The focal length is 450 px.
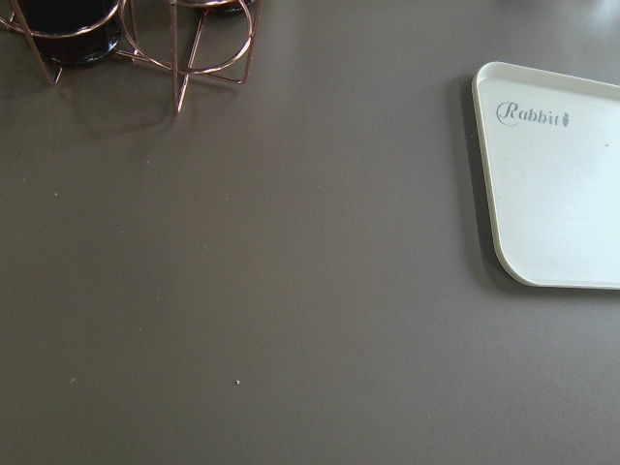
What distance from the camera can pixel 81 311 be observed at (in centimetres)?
28.7

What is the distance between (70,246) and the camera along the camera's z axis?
297 mm

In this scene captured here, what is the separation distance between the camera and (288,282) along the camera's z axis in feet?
1.08

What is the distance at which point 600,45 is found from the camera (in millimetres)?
511

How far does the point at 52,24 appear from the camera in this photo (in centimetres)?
28.4

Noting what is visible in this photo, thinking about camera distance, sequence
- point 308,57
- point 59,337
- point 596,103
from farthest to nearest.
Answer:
point 596,103 → point 308,57 → point 59,337

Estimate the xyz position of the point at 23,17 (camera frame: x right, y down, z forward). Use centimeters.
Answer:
(-16.9, -12.8, 26.3)

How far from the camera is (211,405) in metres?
0.29

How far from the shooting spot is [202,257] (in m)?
0.32

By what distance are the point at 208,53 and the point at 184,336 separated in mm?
228

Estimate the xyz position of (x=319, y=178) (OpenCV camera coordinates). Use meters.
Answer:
(0.007, -0.045, 0.362)

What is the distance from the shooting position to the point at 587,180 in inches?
17.28

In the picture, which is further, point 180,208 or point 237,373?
point 180,208

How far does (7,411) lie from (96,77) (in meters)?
0.23

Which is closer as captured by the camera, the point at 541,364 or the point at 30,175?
the point at 30,175

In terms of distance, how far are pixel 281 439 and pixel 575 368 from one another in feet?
0.83

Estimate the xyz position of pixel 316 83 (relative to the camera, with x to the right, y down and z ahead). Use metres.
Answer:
(0.005, -0.131, 0.389)

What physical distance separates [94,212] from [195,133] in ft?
0.31

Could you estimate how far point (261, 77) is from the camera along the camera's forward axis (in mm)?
376

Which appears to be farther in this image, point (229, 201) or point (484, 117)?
point (484, 117)

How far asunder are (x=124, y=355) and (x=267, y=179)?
0.16m

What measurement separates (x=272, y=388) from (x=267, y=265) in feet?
0.28

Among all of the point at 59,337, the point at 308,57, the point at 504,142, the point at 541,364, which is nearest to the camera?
the point at 59,337
